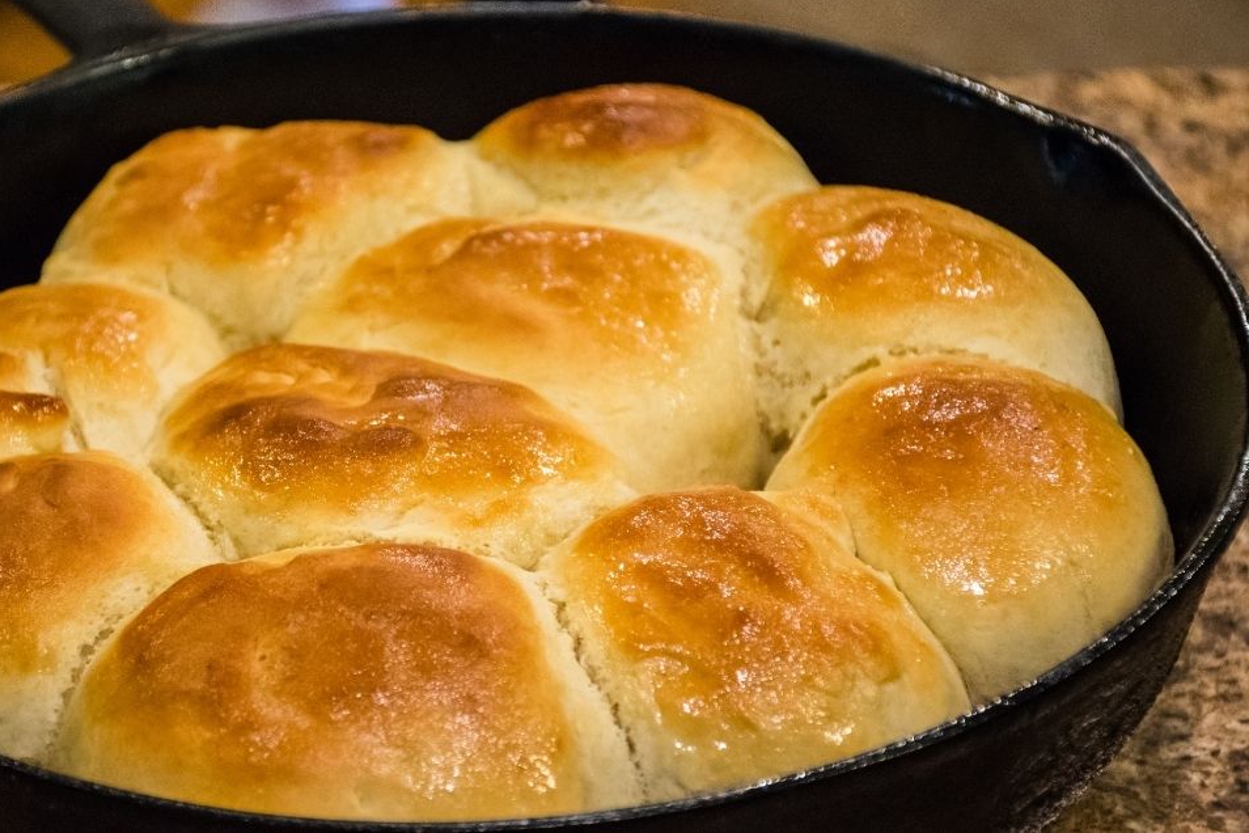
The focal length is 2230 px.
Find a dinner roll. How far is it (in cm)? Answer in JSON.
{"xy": [351, 694], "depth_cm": 35.8}
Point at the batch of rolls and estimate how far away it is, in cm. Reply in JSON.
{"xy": [477, 472], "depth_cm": 40.5}
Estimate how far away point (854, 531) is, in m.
0.402
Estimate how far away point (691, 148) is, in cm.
49.2
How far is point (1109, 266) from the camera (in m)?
0.481
